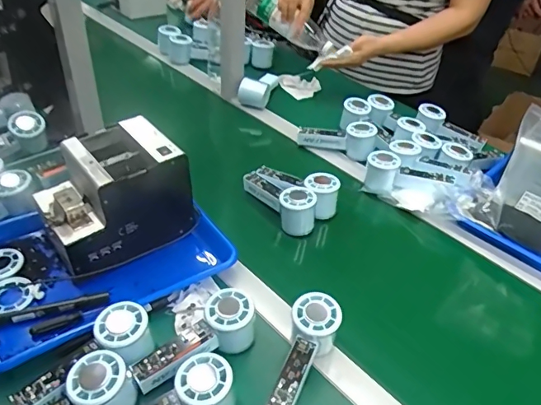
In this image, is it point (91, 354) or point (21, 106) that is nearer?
point (91, 354)

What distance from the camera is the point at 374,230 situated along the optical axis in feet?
2.99

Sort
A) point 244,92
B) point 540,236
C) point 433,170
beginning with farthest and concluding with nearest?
1. point 244,92
2. point 433,170
3. point 540,236

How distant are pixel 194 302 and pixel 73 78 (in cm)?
51.9

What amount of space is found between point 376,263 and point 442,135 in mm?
303

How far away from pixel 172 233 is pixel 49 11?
422 millimetres

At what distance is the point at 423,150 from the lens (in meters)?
0.88

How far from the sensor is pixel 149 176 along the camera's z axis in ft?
2.04

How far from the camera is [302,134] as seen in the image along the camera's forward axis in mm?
942

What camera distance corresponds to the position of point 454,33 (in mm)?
1141

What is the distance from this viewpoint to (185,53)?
4.193ft

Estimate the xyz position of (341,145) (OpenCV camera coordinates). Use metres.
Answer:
(0.142, -0.114, 0.940)

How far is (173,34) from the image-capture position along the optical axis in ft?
4.21

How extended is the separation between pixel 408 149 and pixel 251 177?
299 mm

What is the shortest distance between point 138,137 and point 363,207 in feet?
1.52

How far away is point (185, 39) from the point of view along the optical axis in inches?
51.06

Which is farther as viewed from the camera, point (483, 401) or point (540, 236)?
point (483, 401)

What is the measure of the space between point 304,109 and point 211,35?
31.9cm

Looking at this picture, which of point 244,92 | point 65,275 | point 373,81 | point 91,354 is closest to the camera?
point 91,354

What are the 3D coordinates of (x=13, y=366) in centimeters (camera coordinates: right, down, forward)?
(-28.2, 18.0, 52.8)

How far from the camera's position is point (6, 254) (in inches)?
26.16

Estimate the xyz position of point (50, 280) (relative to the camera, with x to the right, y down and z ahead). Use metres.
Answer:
(-0.290, 0.103, 0.635)

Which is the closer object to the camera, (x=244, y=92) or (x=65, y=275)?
(x=65, y=275)
